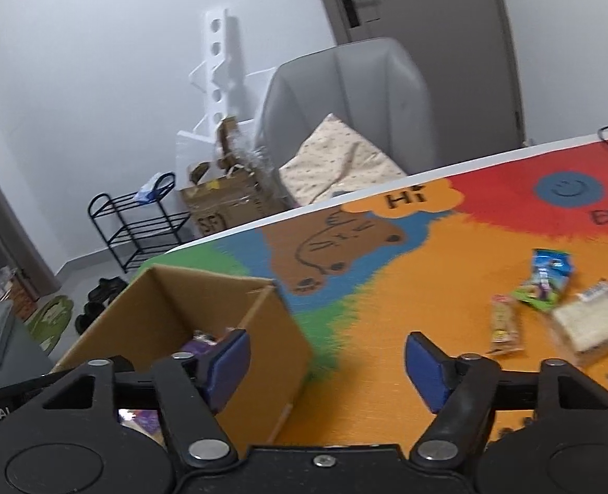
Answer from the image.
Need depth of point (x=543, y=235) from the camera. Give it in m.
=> About 0.364 meters from the camera.
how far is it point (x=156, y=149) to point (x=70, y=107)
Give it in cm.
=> 66.3 centimeters or so.
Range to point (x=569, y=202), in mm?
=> I'd estimate 388 millimeters.
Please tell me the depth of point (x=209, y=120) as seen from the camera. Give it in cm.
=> Roughly 187.1 centimeters.
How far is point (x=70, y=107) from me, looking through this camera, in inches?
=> It's about 77.9 inches away.
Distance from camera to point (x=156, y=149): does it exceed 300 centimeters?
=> no
